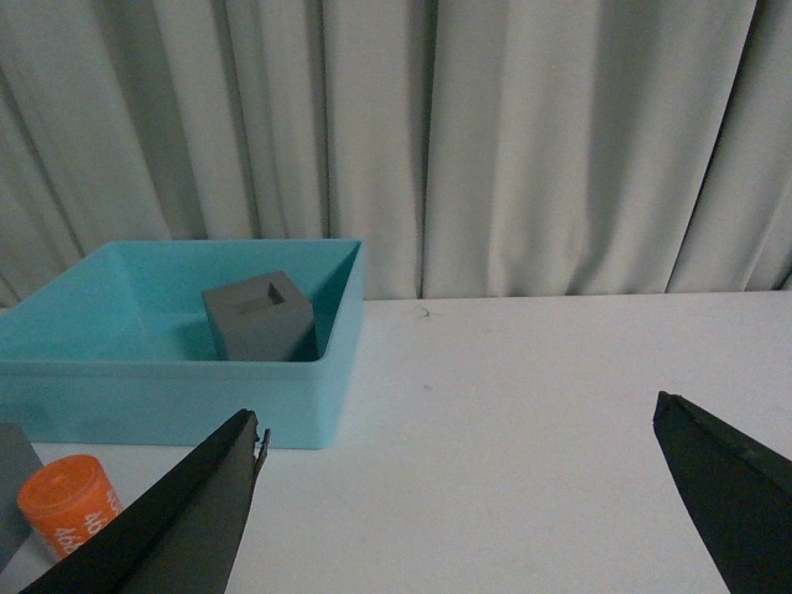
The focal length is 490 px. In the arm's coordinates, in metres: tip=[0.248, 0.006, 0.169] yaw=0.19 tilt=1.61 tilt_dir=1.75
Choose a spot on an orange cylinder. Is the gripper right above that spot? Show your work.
Orange cylinder: at (67, 500)
Where the gripper would land: below the picture
Gap right in the picture ≈ -0.217 m
Gap up in the picture ≈ 0.132 m
Picture right, in the arm's axes = (cos(yaw), sin(yaw)) = (cos(0.19), sin(0.19)) = (0.982, 0.189)
Picture up, in the arm's axes = (-sin(yaw), cos(yaw)) = (-0.189, 0.982)
Move = gap right * picture right + gap up * picture up = -0.217 * (0.982, 0.189) + 0.132 * (-0.189, 0.982) = (-0.238, 0.089) m
New position = tip + move = (0.248, 0.006) + (-0.238, 0.089) = (0.010, 0.095) m
Distance to move = sqrt((-0.238)^2 + 0.089^2) = 0.254 m
Lined up (within 0.02 m)? 0.254 >= 0.02, so no
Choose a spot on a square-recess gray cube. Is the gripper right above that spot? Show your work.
Square-recess gray cube: at (260, 316)
Where the gripper would land: below the picture
Gap right in the picture ≈ -0.144 m
Gap up in the picture ≈ 0.336 m
Picture right, in the arm's axes = (cos(yaw), sin(yaw)) = (cos(0.19), sin(0.19)) = (0.982, 0.189)
Picture up, in the arm's axes = (-sin(yaw), cos(yaw)) = (-0.189, 0.982)
Move = gap right * picture right + gap up * picture up = -0.144 * (0.982, 0.189) + 0.336 * (-0.189, 0.982) = (-0.205, 0.303) m
New position = tip + move = (0.248, 0.006) + (-0.205, 0.303) = (0.043, 0.309) m
Distance to move = sqrt((-0.205)^2 + 0.303^2) = 0.366 m
Lined up (within 0.02 m)? 0.366 >= 0.02, so no
